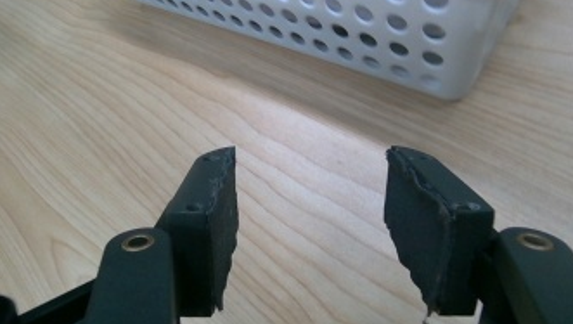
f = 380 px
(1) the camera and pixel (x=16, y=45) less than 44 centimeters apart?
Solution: yes
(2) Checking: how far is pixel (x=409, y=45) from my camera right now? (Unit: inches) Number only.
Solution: 5.8
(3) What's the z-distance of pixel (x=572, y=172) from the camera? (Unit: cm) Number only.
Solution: 14.3
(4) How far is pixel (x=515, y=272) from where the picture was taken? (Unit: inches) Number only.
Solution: 2.5
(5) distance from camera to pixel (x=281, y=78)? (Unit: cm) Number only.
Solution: 20.4
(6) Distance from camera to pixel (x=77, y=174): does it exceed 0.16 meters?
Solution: yes
